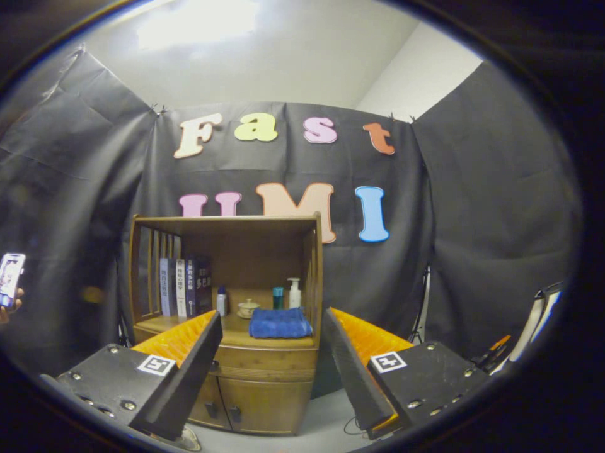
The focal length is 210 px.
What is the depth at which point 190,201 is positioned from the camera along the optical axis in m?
0.879

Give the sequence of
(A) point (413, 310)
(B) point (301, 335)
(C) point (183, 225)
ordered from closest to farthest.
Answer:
(B) point (301, 335), (C) point (183, 225), (A) point (413, 310)

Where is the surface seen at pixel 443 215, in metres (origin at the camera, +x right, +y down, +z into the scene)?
(0.781, -0.078, 0.942)

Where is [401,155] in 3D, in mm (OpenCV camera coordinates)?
(622, -502, 1096)

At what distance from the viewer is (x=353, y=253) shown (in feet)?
2.950

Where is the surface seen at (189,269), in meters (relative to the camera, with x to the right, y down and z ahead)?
(-0.394, 0.173, 0.632)

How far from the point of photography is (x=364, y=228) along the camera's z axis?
3.062 feet

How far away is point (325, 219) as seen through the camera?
92.1 centimetres

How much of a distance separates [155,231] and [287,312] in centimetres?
57.4

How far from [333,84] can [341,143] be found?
989 millimetres

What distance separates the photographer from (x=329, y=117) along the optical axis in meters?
1.125

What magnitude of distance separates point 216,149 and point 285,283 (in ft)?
2.808

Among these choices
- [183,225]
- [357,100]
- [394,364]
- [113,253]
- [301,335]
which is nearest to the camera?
[394,364]

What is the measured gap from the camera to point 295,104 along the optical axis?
114.1 cm

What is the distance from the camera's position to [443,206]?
3.097ft

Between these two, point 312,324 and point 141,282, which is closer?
point 312,324

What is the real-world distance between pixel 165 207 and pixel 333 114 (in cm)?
117.5

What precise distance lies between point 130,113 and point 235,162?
85.0 centimetres

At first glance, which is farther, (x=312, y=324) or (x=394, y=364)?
(x=312, y=324)

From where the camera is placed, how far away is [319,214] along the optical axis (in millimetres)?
525

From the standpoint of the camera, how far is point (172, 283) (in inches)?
24.04

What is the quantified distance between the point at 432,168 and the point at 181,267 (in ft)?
4.654
